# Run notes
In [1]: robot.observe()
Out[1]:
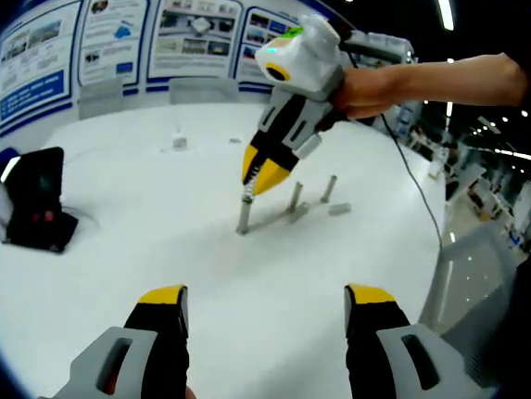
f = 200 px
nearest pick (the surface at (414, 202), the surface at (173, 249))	The surface at (173, 249)
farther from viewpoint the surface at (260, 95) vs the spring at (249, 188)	The surface at (260, 95)
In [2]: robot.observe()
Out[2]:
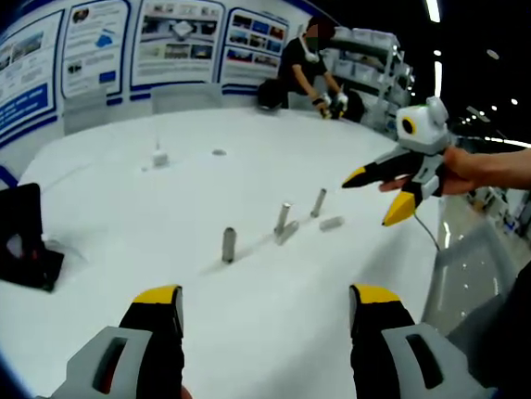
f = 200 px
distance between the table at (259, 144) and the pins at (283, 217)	387 millimeters
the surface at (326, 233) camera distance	334 millimeters
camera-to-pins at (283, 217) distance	296 millimeters
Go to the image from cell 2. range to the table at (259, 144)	622 millimeters
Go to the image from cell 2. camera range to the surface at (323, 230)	338 millimeters
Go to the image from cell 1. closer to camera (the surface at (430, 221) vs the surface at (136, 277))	The surface at (136, 277)
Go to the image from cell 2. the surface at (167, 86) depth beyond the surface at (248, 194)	407 millimeters
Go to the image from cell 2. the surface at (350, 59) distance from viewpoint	2825 millimeters
